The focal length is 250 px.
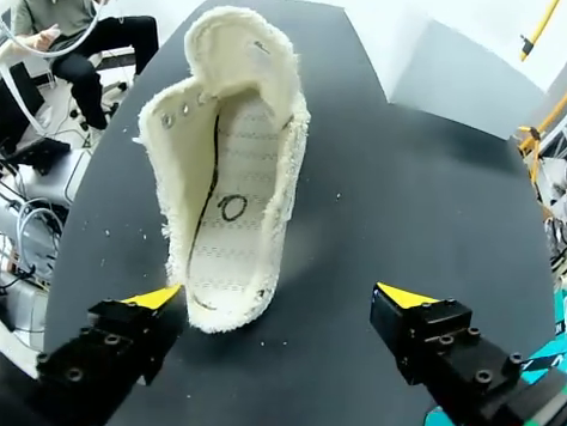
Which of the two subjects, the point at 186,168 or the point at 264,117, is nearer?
the point at 186,168

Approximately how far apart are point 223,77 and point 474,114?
374 millimetres

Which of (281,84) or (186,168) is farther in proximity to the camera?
(186,168)

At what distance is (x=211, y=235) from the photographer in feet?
0.630

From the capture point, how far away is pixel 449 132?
0.976 ft

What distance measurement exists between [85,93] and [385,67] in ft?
4.015

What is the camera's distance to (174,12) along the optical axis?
1.099 m

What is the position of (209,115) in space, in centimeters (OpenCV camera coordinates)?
(-6.2, -8.2, 19.4)

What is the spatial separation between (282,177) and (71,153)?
1006mm

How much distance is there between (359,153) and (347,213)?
74 mm

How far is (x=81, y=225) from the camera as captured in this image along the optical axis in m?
0.189

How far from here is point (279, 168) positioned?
137 millimetres

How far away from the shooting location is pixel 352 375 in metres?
0.166

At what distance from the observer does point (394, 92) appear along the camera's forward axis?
0.936 ft

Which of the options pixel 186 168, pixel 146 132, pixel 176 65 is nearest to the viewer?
pixel 146 132

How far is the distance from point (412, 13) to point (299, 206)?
0.904 ft

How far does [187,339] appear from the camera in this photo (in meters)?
0.166

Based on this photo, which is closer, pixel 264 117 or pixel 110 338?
pixel 110 338

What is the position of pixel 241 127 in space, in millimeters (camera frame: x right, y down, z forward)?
(-43, -87, 243)

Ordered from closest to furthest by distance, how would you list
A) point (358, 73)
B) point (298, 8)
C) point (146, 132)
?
1. point (146, 132)
2. point (358, 73)
3. point (298, 8)

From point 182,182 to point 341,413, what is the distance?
0.709 ft

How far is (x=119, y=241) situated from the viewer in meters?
0.189

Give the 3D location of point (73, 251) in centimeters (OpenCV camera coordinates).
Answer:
(-20.1, 4.0, 17.7)
